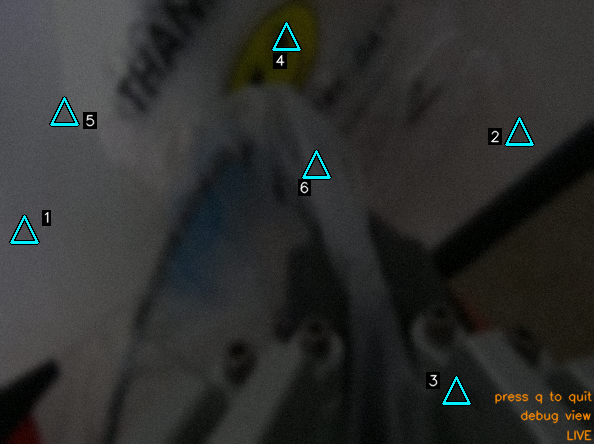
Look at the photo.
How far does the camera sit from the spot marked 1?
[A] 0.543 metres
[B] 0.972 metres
A

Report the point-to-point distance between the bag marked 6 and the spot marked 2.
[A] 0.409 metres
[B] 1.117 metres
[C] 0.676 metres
A

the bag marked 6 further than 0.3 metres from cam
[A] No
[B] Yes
A

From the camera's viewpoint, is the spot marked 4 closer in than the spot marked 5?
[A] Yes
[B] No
A

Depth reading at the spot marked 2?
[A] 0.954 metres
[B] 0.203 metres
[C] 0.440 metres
C

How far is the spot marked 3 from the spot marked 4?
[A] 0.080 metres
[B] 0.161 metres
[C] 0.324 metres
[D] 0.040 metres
C

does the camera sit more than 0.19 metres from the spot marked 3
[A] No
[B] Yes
A

